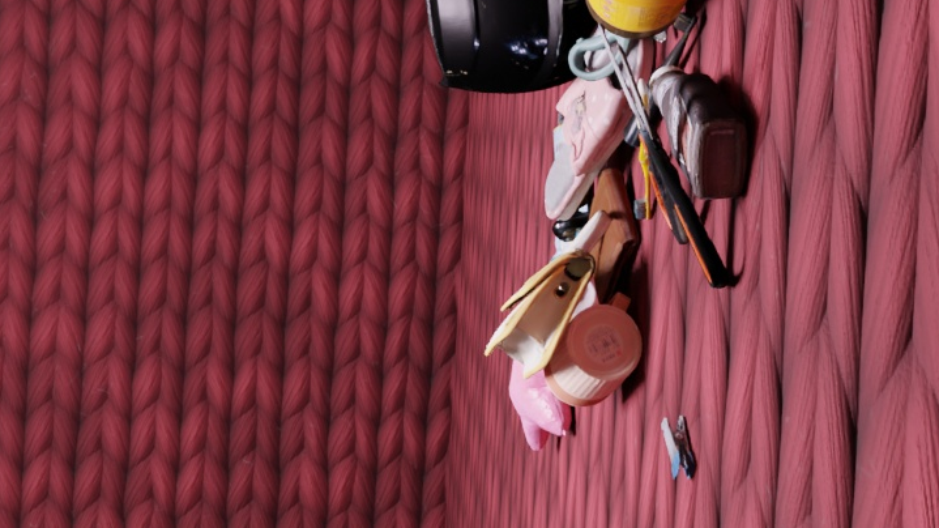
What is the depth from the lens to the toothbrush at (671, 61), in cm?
112.2
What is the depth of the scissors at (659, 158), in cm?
94.7
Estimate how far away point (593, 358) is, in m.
1.189
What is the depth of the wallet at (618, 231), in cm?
128.9
